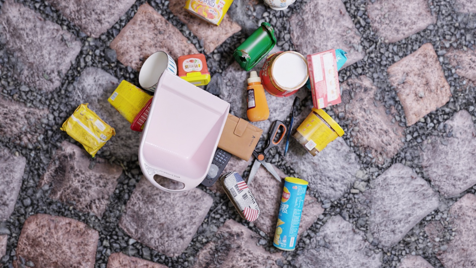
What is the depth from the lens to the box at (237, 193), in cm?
101.7
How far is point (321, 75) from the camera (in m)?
0.931
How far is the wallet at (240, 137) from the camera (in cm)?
100.8
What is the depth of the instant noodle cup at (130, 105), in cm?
95.8
